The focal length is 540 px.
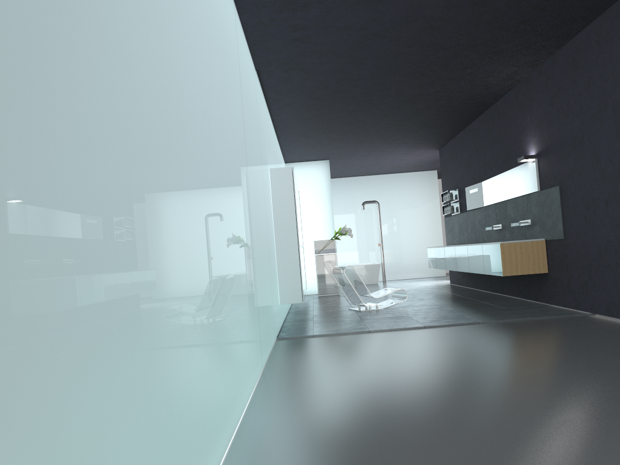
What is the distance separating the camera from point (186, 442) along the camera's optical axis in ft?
7.54

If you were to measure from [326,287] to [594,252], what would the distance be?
26.1 ft

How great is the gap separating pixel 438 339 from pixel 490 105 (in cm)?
604

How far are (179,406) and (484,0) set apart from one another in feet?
18.5

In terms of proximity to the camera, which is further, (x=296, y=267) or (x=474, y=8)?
(x=296, y=267)

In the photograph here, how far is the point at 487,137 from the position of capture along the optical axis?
11069 mm

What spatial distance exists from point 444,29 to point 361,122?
4468 millimetres

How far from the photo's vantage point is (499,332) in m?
6.64

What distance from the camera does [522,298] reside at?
32.5 feet

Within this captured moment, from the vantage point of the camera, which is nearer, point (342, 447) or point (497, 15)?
point (342, 447)

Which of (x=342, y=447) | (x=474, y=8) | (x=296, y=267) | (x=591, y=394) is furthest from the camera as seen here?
(x=296, y=267)

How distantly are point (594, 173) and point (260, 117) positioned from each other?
15.2 feet

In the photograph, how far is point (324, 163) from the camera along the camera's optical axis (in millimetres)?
15213

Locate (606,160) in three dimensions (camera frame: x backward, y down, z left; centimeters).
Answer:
(-675, -105, -373)

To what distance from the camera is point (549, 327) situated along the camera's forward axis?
671cm

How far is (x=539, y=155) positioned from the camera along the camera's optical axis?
868 cm

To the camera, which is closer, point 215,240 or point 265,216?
point 215,240

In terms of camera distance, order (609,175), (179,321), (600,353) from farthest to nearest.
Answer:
(609,175) > (600,353) > (179,321)

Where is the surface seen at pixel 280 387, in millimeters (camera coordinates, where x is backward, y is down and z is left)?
(-4708, 1254, 258)

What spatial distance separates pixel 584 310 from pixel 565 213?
1.45 m

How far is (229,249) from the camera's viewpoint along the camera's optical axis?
3899mm

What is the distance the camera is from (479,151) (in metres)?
11.7

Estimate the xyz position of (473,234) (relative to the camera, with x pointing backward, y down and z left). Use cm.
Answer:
(-1253, -22, -381)
